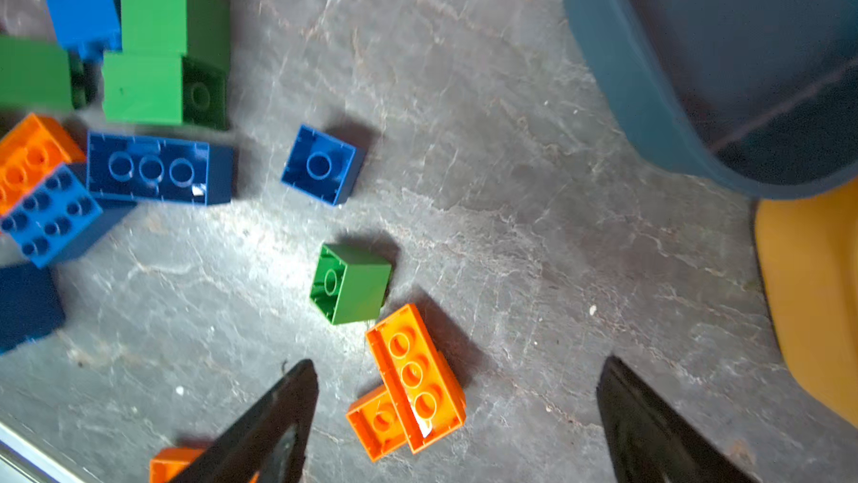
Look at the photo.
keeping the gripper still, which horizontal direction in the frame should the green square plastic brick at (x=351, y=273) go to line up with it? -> right
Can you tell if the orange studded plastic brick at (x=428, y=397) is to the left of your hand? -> yes
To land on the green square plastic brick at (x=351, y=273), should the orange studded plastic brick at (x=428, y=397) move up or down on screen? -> up
